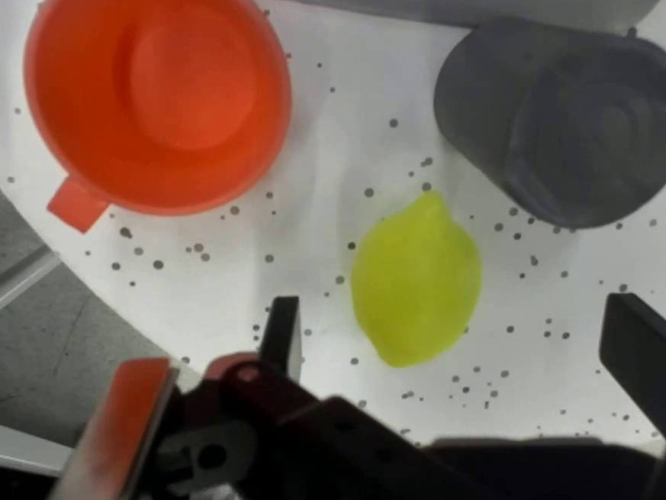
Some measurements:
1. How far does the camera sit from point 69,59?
Approx. 13.5 centimeters
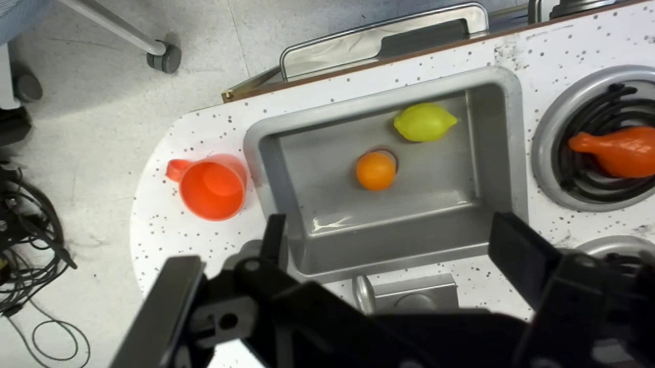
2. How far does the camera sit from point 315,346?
Approx. 8.2 centimeters
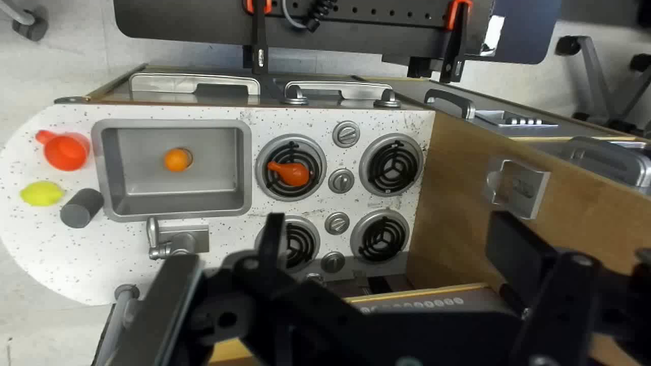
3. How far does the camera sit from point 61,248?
Approx. 64.6 centimeters
